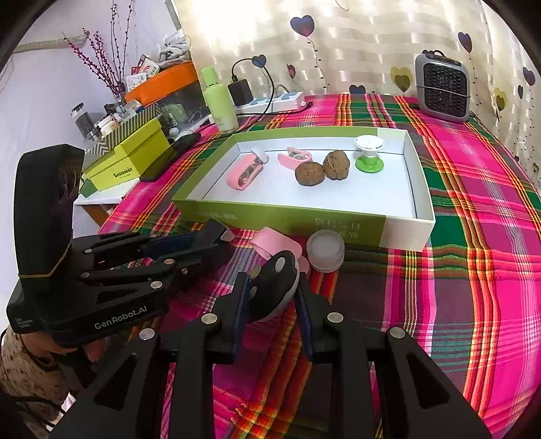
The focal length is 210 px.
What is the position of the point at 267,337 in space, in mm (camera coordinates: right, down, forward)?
(-1, 74, 125)

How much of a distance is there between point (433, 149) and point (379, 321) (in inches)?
9.68

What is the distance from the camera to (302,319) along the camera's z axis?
0.08m

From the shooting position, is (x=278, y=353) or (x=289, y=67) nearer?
(x=278, y=353)

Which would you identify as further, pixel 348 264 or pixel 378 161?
pixel 378 161

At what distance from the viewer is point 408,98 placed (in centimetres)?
35.2

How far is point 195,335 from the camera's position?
0.217ft

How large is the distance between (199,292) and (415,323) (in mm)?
165

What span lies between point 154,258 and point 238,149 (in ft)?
0.69

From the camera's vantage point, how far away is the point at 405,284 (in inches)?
4.67

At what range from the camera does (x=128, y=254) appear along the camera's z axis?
0.15 meters

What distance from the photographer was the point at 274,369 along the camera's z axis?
109 mm

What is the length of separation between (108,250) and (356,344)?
17.7 cm

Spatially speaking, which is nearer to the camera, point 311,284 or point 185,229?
point 311,284

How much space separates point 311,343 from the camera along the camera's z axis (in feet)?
0.22

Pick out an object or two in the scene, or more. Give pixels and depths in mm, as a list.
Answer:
- round black gadget (274, 287): 104 mm

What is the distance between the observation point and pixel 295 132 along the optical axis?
9.80 inches

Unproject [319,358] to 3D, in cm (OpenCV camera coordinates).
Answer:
(1.9, 4.9, 6.5)
